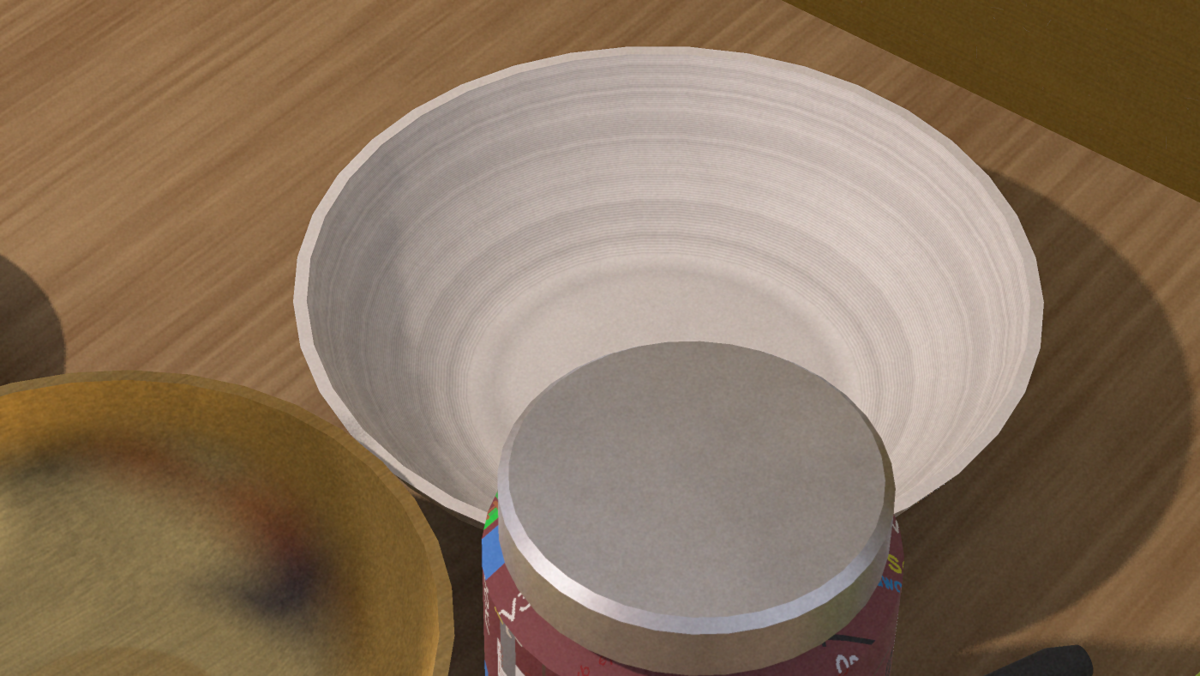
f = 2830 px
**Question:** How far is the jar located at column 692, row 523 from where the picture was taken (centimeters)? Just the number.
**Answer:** 49.5

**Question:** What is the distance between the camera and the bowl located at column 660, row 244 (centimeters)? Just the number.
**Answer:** 69.6

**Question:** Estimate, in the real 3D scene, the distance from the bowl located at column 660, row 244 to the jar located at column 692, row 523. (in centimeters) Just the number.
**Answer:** 20.9

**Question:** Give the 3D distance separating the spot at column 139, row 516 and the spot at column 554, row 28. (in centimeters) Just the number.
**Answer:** 21.3

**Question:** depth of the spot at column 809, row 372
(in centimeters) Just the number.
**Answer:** 52.2

